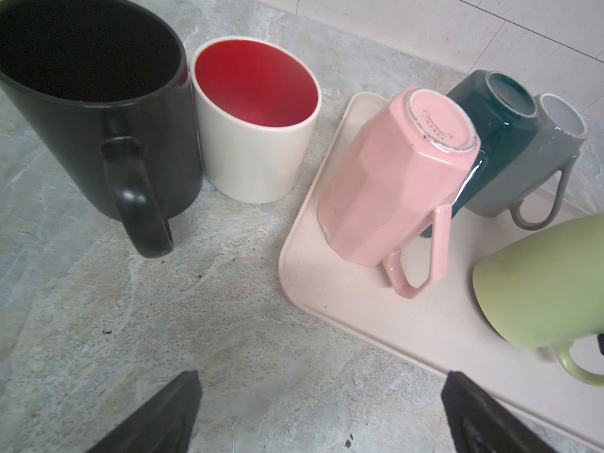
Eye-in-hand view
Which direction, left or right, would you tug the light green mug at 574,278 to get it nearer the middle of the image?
left
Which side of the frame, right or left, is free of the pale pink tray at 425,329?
left
